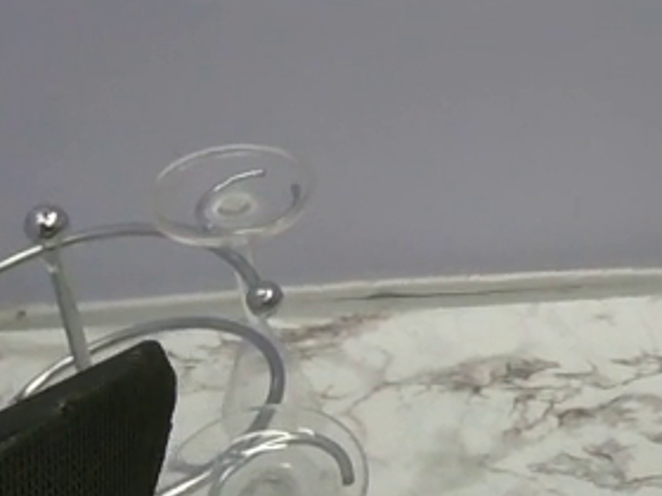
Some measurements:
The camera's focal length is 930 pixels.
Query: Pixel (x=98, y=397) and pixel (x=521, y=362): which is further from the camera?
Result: pixel (x=521, y=362)
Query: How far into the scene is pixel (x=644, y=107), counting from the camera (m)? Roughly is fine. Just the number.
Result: 0.67
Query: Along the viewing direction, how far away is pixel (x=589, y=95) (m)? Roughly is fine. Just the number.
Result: 0.66
